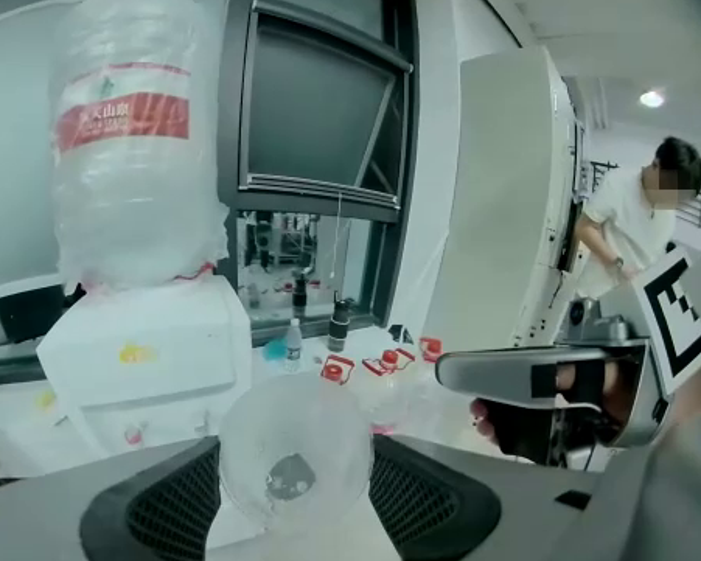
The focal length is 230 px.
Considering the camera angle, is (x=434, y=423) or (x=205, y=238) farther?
(x=434, y=423)

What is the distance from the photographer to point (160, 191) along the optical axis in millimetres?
229

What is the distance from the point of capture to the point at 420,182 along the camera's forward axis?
4.051ft

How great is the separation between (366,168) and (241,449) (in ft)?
5.079

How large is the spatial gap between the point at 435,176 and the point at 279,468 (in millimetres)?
1322

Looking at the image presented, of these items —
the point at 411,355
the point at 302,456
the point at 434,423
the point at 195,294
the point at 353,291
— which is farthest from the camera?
the point at 353,291

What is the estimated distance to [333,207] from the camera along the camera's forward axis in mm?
1065

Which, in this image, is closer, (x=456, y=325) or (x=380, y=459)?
(x=380, y=459)

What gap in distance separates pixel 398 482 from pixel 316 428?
1.49 inches

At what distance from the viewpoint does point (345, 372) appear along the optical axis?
779 millimetres

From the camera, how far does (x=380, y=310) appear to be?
1.455m

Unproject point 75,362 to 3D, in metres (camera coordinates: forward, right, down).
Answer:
(0.148, -0.327, 0.087)

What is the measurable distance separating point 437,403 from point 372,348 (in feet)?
1.370

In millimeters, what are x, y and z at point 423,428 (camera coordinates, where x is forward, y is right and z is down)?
(1049, 401, 716)

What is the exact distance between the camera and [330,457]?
0.250 feet

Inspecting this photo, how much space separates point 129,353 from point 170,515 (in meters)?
0.273

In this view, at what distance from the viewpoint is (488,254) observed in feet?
3.222

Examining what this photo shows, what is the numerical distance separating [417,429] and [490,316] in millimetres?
628

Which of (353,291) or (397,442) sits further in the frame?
(353,291)

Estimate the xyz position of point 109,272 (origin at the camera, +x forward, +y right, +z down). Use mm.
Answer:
(212, -313, -26)

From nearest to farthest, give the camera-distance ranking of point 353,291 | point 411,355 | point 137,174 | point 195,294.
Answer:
point 137,174
point 195,294
point 411,355
point 353,291

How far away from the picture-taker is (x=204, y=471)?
0.052 m

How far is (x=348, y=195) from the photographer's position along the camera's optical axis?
1086 mm
